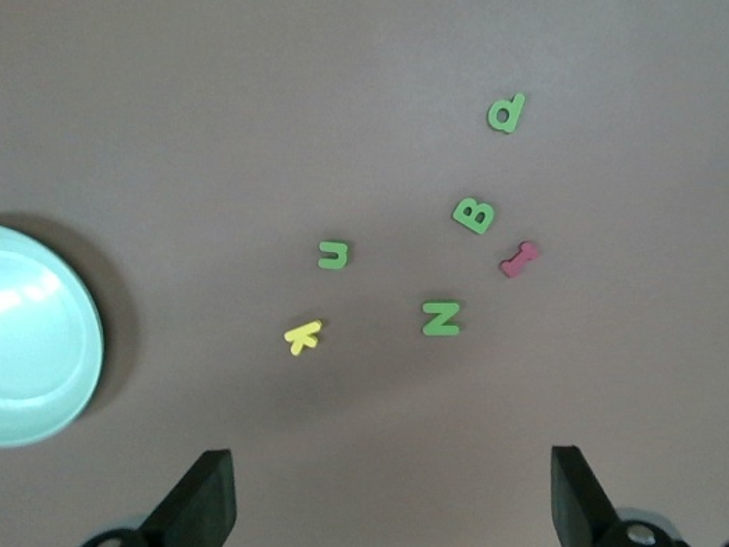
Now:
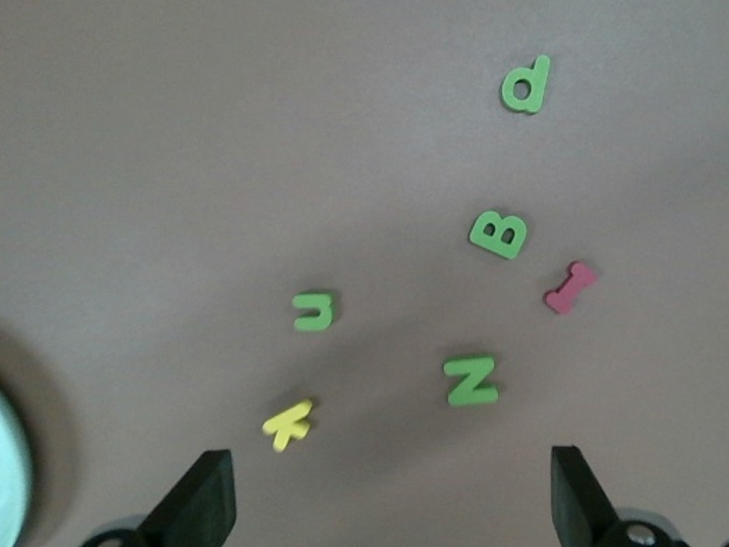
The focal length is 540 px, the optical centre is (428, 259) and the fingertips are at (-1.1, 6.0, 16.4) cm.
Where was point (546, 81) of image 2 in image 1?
[520, 111]
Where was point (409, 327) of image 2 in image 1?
[401, 275]
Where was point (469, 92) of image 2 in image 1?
[465, 112]
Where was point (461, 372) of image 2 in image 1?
[434, 311]
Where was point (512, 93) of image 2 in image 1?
[495, 117]
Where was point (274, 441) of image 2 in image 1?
[291, 348]
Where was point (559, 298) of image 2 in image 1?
[511, 266]
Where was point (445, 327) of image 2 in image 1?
[427, 278]
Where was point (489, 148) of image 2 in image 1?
[474, 153]
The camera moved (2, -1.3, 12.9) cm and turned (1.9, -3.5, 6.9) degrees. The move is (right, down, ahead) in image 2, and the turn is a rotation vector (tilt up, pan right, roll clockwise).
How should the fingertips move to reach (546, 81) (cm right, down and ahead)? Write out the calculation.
In image 1: (520, 111)
Lens distortion: small
Without the rotation = (520, 111) rotated by (-1.9, 3.5, -6.9) degrees = (536, 117)
Disparity in y = 117 − 81 = 36 px
Pixels from centre = 117 − 259 = -142 px
Depth = (focal length × move down − pixels from centre × move ahead) / disparity = (540 × (-1.3) − (-142) × 12.9) / 36 = (-702 − (-1831.8)) / 36 = 1129.8 / 36 = 31.4 cm
Right of the camera = (x − centre x) × depth / focal length = (546 − 428) × 31.4 / 540 = 6.9 cm
Down from the camera = (y − centre y) × depth / focal length = (81 − 259) × 31.4 / 540 = -10.4 cm
From the fingertips = (right, down, depth) − fingertips = (6.9, -10.4, 31.4) − (-1.1, 6.0, 16.4) = (8.0, -16.4, 15.0) cm
Between the fingers? no
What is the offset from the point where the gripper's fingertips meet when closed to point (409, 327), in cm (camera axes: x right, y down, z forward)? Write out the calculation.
In image 1: (401, 275)
Lens distortion: small
Without the rotation = (401, 275) rotated by (-1.9, 3.5, -6.9) degrees = (437, 294)
Disparity in y = 294 − 327 = -33 px
Pixels from centre = 294 − 259 = 35 px
Depth = (focal length × move down − pixels from centre × move ahead) / disparity = (540 × (-1.3) − 35 × 12.9) / (-33) = (-702 − 451.5) / (-33) = -1153.5 / (-33) = 35.0 cm
Right of the camera = (x − centre x) × depth / focal length = (409 − 428) × 35.0 / 540 = -1.2 cm
Down from the camera = (y − centre y) × depth / focal length = (327 − 259) × 35.0 / 540 = 4.4 cm
From the fingertips = (right, down, depth) − fingertips = (-1.2, 4.4, 35.0) − (-1.1, 6.0, 16.4) = (-0.1, -1.6, 18.6) cm
Between the fingers? no
